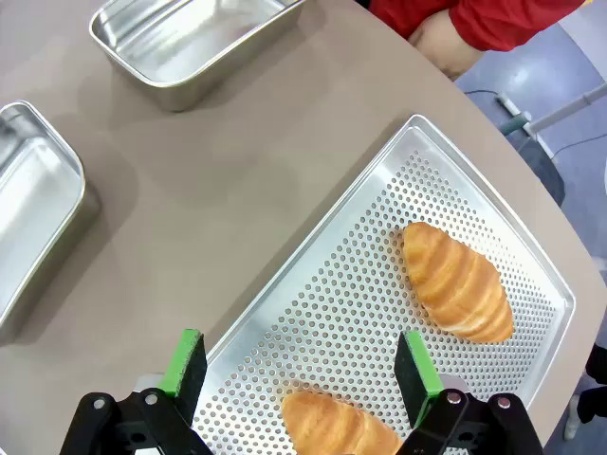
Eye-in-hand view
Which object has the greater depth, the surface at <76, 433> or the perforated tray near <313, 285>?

perforated tray near <313, 285>

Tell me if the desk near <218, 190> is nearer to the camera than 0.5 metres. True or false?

true

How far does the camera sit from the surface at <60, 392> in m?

0.209

